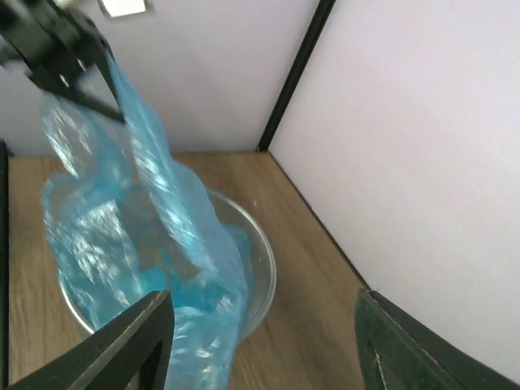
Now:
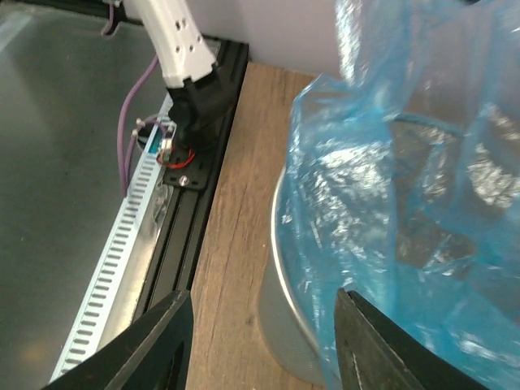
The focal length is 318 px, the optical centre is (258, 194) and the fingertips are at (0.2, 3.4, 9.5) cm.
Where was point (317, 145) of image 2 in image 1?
[72, 216]
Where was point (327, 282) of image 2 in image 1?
[104, 299]
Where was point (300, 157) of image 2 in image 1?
[60, 228]
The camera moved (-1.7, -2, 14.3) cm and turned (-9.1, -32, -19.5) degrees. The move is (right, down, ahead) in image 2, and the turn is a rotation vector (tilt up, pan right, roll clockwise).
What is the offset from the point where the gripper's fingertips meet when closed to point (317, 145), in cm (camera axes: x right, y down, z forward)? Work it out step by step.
In image 1: (72, 216)
Lens distortion: small
With the camera's turn undone = (72, 216) rotated by (9.1, 32, 19.5) degrees = (275, 138)
Parallax in x = 275 - 317 = -42 px
Pixels from centre = 275 - 258 = 17 px
Depth = (focal length * move right - pixels from centre * move ahead) / parallax = (318 * (-1.7) - 17 * 14.3) / (-42) = (-540.6 - 243.1) / (-42) = -783.7 / (-42) = 18.7 cm
Right of the camera = (x - centre x) * depth / focal length = (317 - 258) * 18.7 / 318 = 3.5 cm
Down from the camera = (y - centre y) * depth / focal length = (145 - 194) * 18.7 / 318 = -2.9 cm
Offset = (right, down, depth) - fingertips = (3.5, -2.9, 18.7) - (0.2, 3.4, 9.5) = (3.3, -6.3, 9.2) cm
If I closed now, would that point be between the fingertips? no
